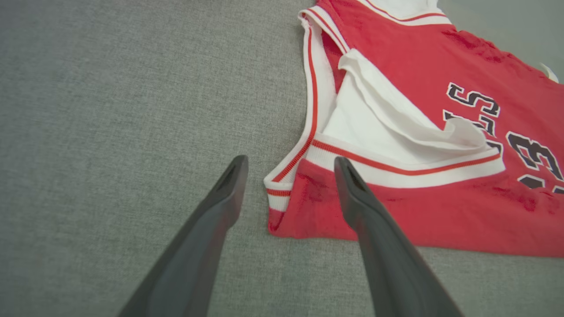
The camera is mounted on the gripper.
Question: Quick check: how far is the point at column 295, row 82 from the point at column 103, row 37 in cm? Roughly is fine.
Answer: About 14 cm

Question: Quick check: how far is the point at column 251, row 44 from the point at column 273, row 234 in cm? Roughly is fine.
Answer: About 14 cm

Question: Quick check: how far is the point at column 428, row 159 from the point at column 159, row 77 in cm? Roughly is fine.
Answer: About 20 cm

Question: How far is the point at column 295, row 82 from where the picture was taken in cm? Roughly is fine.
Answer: About 16 cm

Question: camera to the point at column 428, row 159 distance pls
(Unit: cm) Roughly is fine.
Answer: About 16 cm

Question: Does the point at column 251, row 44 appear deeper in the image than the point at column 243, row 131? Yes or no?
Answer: Yes

